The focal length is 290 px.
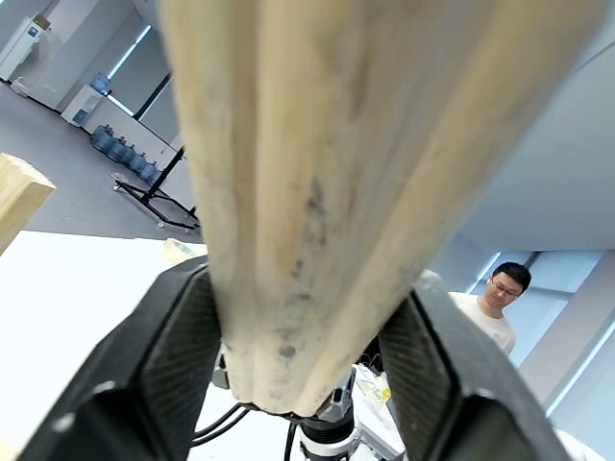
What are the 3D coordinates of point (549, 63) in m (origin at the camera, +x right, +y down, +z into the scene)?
(0.027, -0.020, 0.032)

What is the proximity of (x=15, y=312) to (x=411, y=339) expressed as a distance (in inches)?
20.85

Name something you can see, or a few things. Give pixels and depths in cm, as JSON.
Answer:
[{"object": "leg", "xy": [317, 192], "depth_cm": 4.3}]

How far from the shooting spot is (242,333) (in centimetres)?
8.0

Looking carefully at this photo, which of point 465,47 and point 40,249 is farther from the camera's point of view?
point 40,249

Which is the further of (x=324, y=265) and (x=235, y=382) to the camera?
(x=235, y=382)

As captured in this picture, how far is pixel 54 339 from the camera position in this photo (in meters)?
0.394

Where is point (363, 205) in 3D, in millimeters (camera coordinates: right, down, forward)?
(9, -6, 45)

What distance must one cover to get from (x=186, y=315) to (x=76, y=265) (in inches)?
25.99

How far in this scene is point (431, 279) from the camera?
74mm

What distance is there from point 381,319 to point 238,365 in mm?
51

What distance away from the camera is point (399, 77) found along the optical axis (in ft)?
0.110

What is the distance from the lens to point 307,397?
0.348ft

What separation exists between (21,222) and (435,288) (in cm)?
25.2

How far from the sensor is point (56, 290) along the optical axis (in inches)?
18.76

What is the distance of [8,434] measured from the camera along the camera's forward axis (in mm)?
262

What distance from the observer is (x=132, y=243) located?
0.843m

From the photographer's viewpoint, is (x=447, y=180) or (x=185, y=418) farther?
(x=185, y=418)
